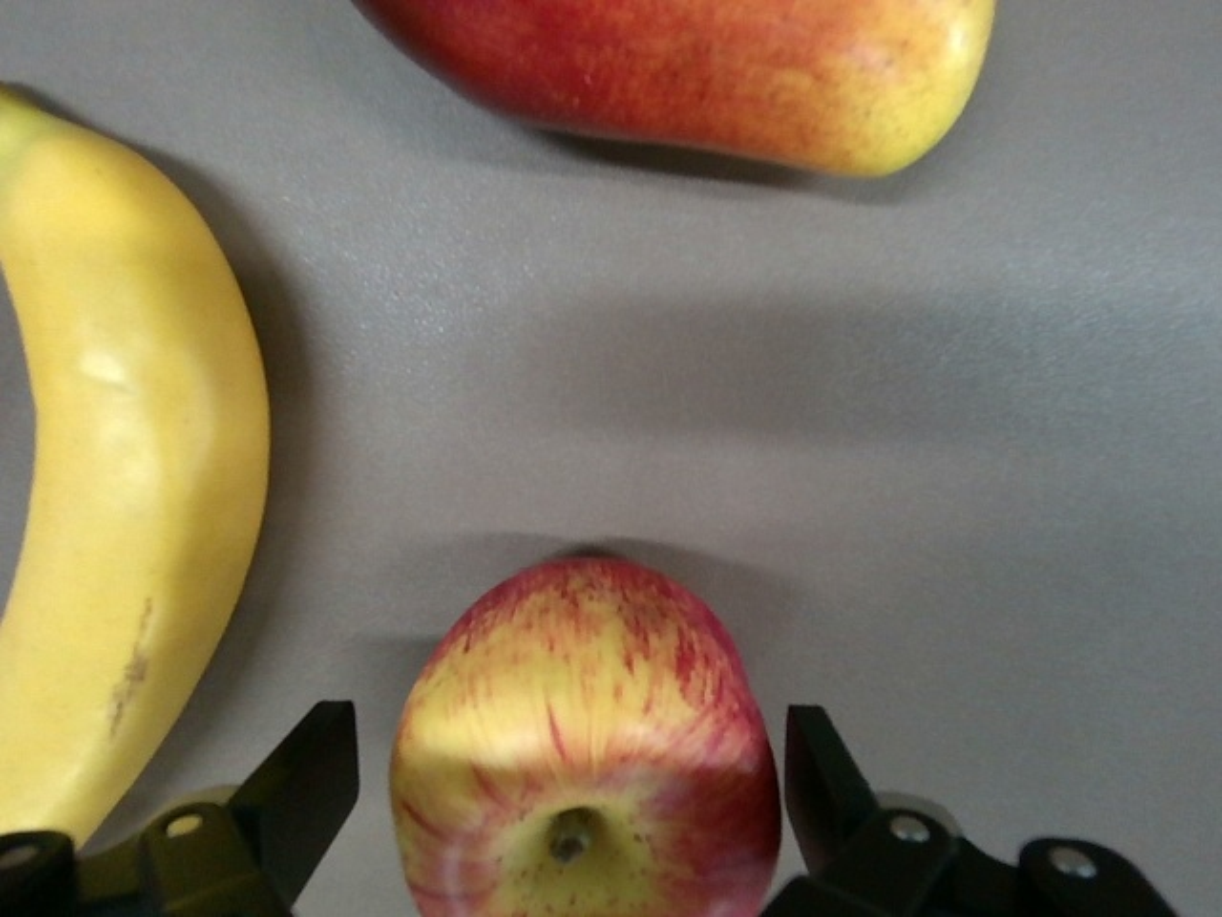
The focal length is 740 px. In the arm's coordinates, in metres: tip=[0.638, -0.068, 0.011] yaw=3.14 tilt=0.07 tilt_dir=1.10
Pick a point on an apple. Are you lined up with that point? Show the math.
Apple: at (583, 768)
Spot straight below the gripper: (570, 746)
Offset right in the image ≈ 0.007 m
Offset up in the image ≈ 0.024 m, ignoring height (the point only appears below the landing spot because of the viewpoint)
Image right, in the arm's axes = (cos(yaw), sin(yaw)) = (cos(3.14), sin(3.14)) = (-1.000, 0.002)
Image up, in the arm's axes = (-sin(yaw), cos(yaw)) = (-0.002, -1.000)
Move = offset right × image right + offset up × image up = 0.007 × (-1.000, 0.002) + 0.024 × (-0.002, -1.000) = (-0.007, -0.024) m
Target = tip + move = (0.638, -0.068) + (-0.007, -0.024) = (0.631, -0.092) m
Distance to move = √((-0.007)² + (-0.024)²) = 0.025 m
Lined up (within 0.02 m)? 0.025 ≥ 0.02, so no
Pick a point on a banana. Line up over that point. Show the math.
Banana: at (134, 319)
Spot straight below the gripper: (570, 746)
Offset right in the image ≈ -0.076 m
Offset up in the image ≈ 0.094 m
Image right, in the arm's axes = (cos(yaw), sin(yaw)) = (cos(3.14), sin(3.14)) = (-1.000, 0.002)
Image up, in the arm's axes = (-sin(yaw), cos(yaw)) = (-0.002, -1.000)
Move = offset right × image right + offset up × image up = -0.076 × (-1.000, 0.002) + 0.094 × (-0.002, -1.000) = (0.076, -0.094) m
Target = tip + move = (0.638, -0.068) + (0.076, -0.094) = (0.714, -0.162) m
Distance to move = √(0.076² + (-0.094)²) = 0.121 m
Lined up before moving (within 0.02 m)? 0.121 ≥ 0.02, so no
